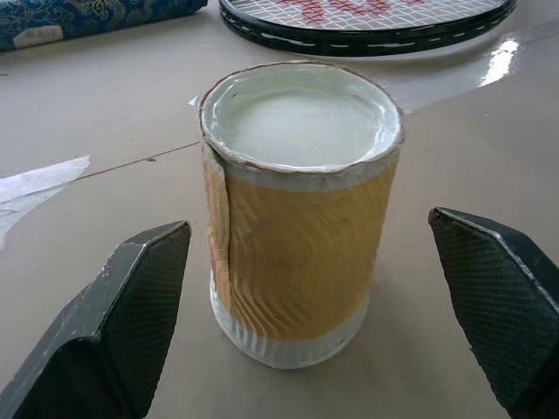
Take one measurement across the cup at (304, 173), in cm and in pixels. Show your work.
Physical size ≈ 9.7 cm
Edges: (297, 62), (317, 363)
Size in the image = √((317 − 297)² + (363 − 62)²) = 302 px
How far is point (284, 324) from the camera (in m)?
0.104
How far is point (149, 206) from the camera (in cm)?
16.2
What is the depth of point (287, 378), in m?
0.109
